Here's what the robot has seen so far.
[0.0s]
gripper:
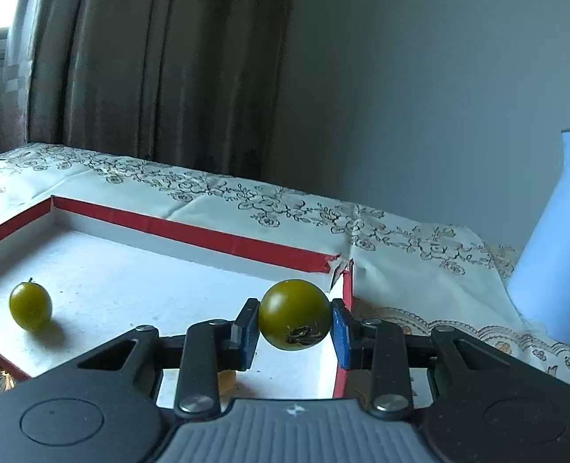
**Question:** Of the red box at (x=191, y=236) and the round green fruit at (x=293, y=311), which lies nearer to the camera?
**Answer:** It looks like the round green fruit is nearer.

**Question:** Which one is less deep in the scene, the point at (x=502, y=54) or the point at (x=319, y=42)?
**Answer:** It looks like the point at (x=502, y=54) is nearer.

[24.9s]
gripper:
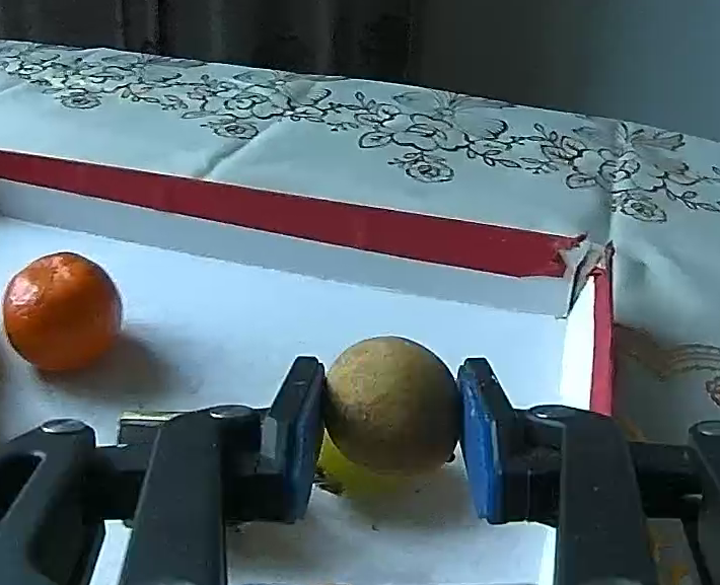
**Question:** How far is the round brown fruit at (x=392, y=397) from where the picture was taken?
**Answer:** Its depth is about 12.3cm.

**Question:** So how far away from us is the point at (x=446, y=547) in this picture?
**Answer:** I'd estimate 21.0cm.

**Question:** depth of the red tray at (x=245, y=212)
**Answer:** Roughly 31.8cm from the viewpoint.

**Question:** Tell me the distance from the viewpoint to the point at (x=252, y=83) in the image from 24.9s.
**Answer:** Somewhere near 51.0cm.

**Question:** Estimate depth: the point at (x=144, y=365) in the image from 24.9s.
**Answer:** Approximately 27.0cm.

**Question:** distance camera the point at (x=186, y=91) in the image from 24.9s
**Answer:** Around 49.7cm.

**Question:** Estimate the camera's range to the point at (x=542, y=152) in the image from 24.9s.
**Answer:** 44.3cm, roughly.

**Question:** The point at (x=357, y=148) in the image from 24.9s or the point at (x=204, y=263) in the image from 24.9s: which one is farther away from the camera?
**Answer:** The point at (x=357, y=148) in the image from 24.9s is deeper.

